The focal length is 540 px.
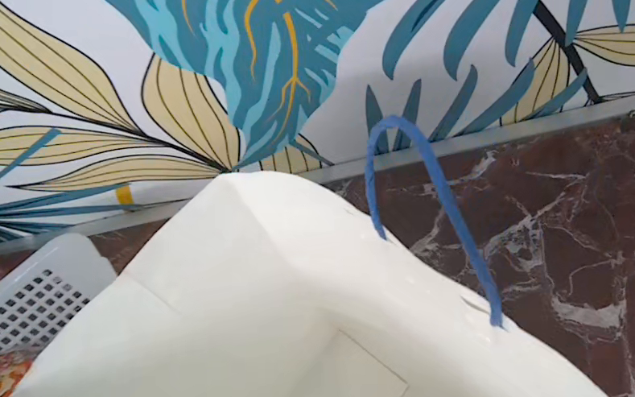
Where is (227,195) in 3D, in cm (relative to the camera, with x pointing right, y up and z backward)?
(-5.2, 0.3, -33.7)

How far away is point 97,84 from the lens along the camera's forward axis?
0.566 meters

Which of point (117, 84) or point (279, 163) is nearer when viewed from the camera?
point (117, 84)

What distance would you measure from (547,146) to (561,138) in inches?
0.72

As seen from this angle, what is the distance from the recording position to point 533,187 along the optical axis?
1.850ft

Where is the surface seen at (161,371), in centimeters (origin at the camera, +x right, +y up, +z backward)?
(-9.2, -9.7, -34.8)

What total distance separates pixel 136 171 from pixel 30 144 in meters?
0.112

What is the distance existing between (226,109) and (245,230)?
278 mm

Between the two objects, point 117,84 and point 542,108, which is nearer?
point 117,84

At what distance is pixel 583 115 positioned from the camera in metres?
0.597

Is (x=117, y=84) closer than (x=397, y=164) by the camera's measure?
Yes

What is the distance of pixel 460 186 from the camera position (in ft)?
1.945

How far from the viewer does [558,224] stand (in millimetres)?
536

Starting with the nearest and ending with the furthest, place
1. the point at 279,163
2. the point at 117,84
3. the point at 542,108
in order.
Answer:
the point at 117,84 < the point at 542,108 < the point at 279,163

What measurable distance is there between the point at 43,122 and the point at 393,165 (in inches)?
15.18

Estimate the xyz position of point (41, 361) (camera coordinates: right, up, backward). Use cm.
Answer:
(-14.5, -8.0, -31.3)

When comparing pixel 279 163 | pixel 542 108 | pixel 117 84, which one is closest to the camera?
pixel 117 84

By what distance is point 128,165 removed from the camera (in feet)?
2.200

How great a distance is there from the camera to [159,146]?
64.4cm

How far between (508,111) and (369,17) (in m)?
0.215

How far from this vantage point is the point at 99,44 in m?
0.526

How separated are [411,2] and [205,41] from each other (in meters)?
0.199

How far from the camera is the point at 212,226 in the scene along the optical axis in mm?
339
